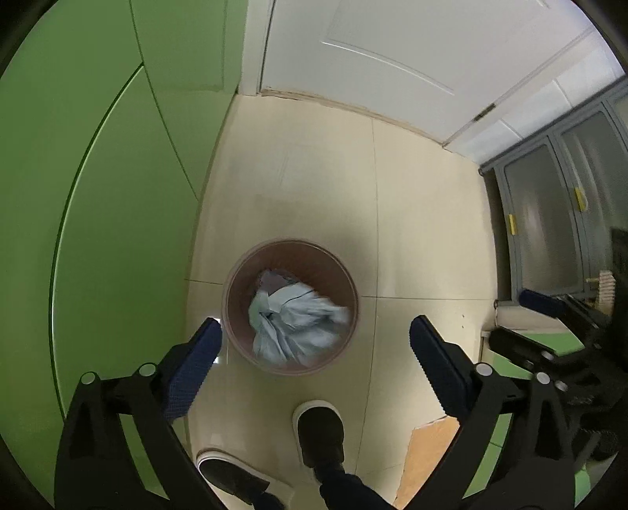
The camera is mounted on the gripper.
Prompt: Checking: how far is the spot at (317, 53) from my camera right now? (in cm)
Response: 47.5 cm.

Prompt: Between the spot at (403, 303) and the spot at (308, 273), how far is it? (in cm)
Response: 31.5 cm.

Prompt: Is the separation between the spot at (403, 303) and the camera under 130 cm? Answer yes or no.
Response: Yes.

Prompt: Say the depth of the spot at (429, 142). (in cm)
Response: 77.7 cm.

Prompt: Which sits further from the lens, the spot at (465, 326) or the spot at (308, 273)?
Response: The spot at (465, 326).

Prompt: Say how far the spot at (251, 111) is from the spot at (465, 326). (in cm)
Response: 96.1 cm.

Prompt: Along the viewing direction, how far away is the spot at (251, 111)? (in cm)
Response: 60.0 cm.

